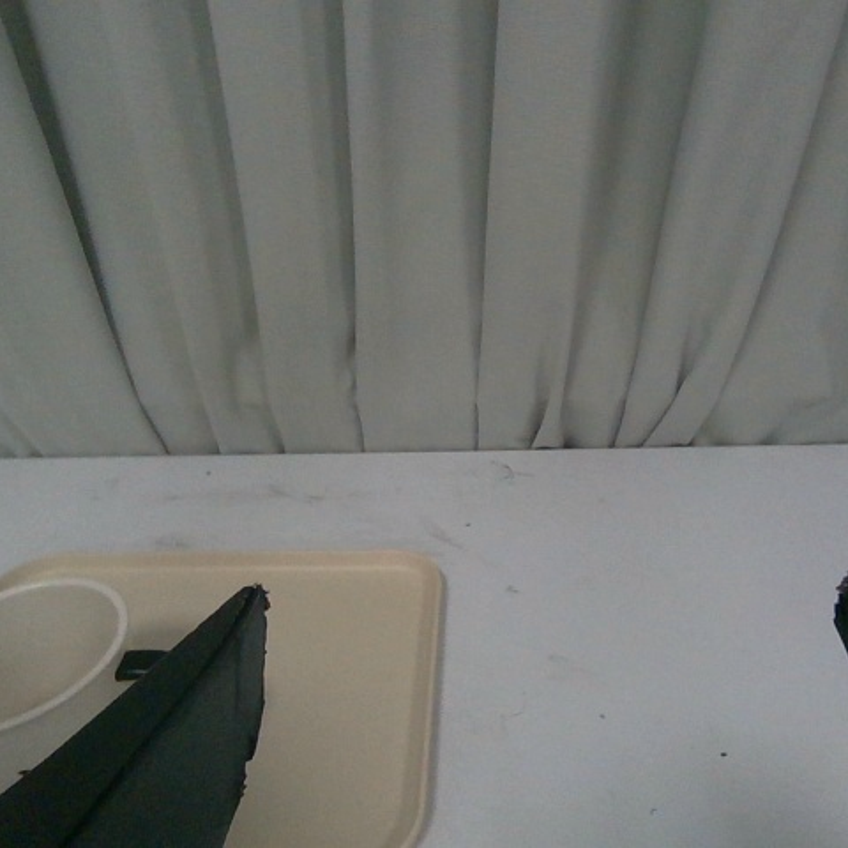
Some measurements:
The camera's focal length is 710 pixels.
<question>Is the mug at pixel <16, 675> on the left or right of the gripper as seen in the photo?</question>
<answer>Left</answer>
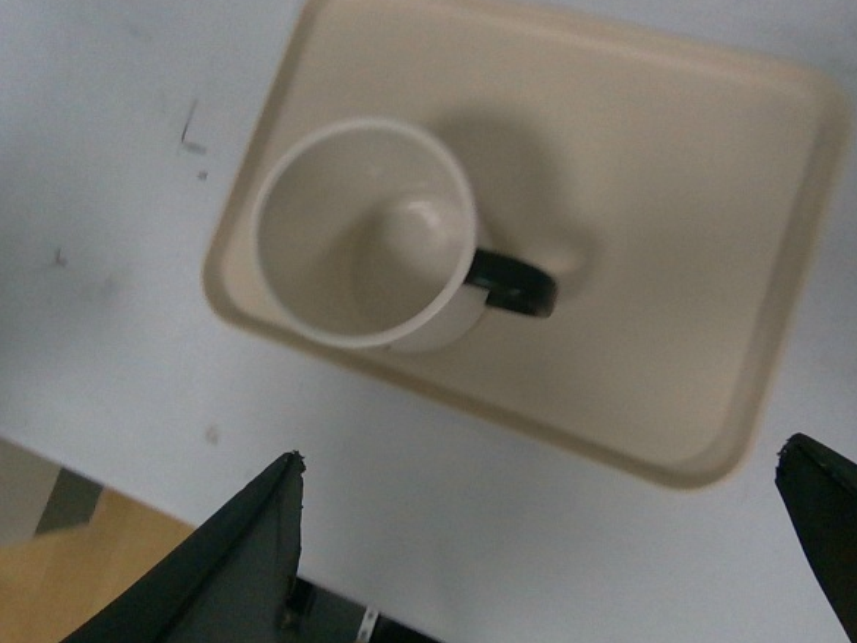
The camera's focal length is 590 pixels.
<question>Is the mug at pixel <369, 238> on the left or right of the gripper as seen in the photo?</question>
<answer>Left</answer>
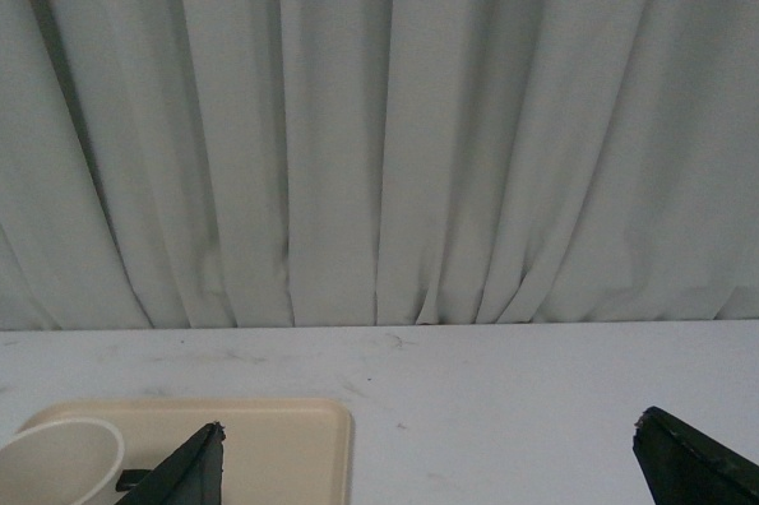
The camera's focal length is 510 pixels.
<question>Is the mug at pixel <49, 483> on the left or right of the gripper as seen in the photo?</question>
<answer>Left</answer>
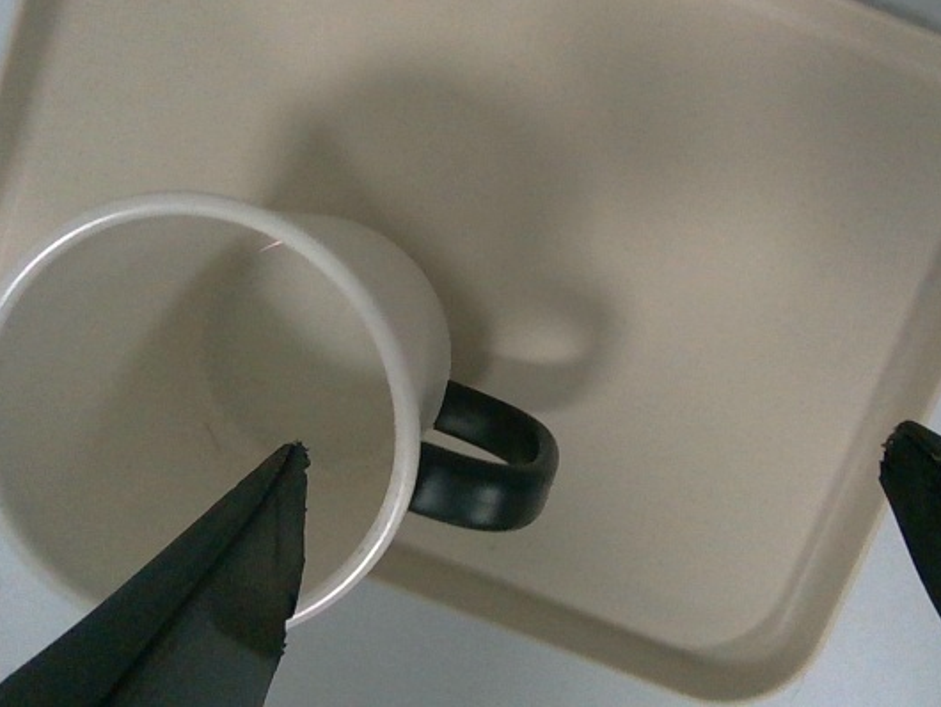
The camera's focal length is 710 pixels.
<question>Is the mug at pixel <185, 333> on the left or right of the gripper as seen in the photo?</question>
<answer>Left</answer>
